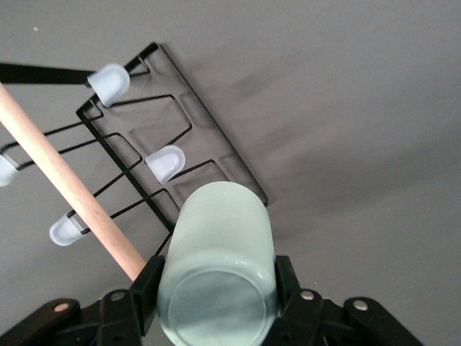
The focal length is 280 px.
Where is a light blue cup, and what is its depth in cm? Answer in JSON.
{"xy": [217, 298], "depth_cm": 12.8}
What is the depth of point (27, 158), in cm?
36.4
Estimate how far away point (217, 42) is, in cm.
30.4
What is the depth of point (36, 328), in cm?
9.4
